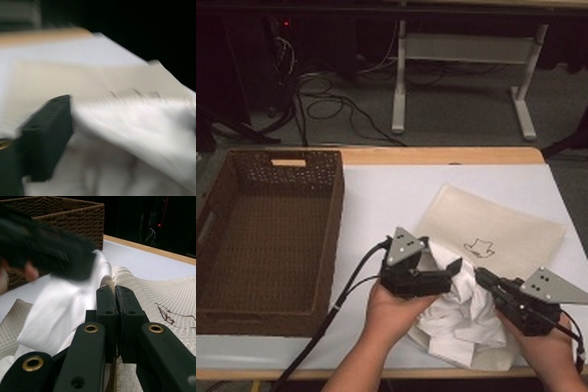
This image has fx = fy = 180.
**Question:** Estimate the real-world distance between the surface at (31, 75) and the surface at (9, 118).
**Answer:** Straight line: 9.6 cm.

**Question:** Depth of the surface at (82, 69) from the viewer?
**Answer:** Somewhere near 35.8 cm.

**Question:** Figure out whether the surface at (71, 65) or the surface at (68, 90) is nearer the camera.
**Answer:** Pretty sure it's the surface at (68, 90).

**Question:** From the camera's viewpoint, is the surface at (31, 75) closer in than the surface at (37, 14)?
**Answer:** yes

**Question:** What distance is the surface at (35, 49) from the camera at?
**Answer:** Looks like 40.3 cm.

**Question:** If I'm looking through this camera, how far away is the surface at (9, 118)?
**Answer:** Approximately 24.3 cm.

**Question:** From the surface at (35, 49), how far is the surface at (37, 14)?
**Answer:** Close to 136.6 cm.

